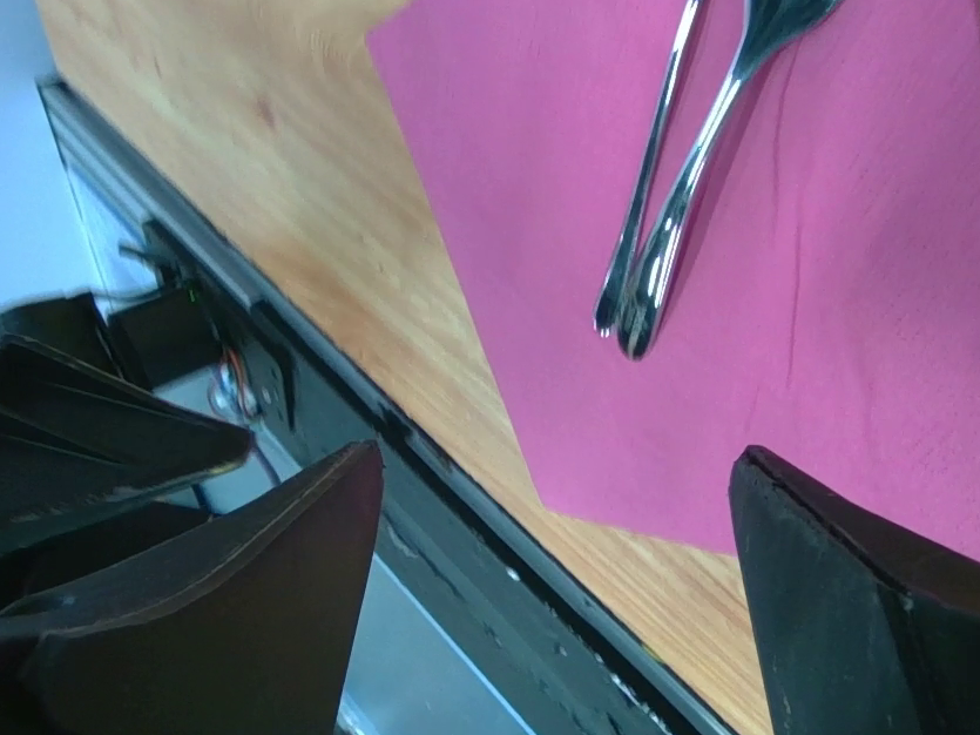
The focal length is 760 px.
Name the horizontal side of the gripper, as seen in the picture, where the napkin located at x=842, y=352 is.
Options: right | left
right
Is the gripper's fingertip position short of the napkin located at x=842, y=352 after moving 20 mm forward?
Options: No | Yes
Yes
